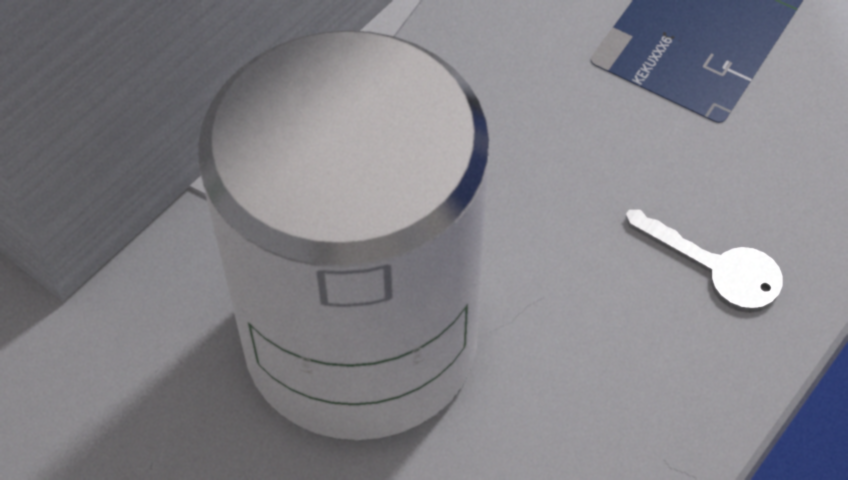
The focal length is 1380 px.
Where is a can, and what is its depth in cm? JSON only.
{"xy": [350, 227], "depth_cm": 33.2}
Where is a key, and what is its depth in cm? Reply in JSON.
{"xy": [727, 269], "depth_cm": 44.9}
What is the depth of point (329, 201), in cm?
33.6
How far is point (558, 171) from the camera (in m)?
0.47
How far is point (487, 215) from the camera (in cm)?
46.5
